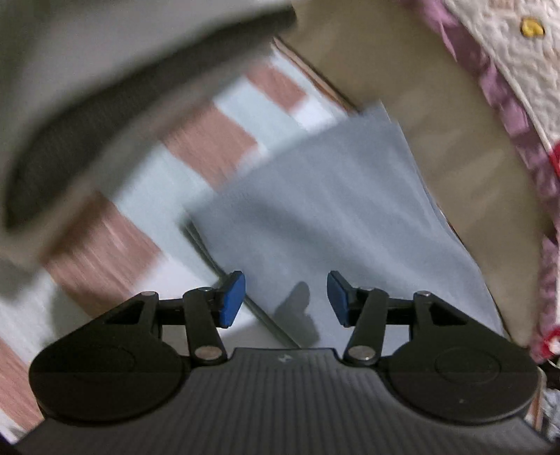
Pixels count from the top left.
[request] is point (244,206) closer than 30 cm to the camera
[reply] yes
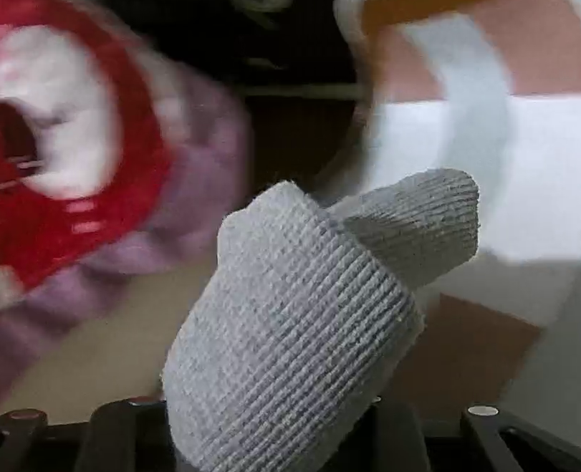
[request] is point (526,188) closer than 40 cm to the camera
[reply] yes
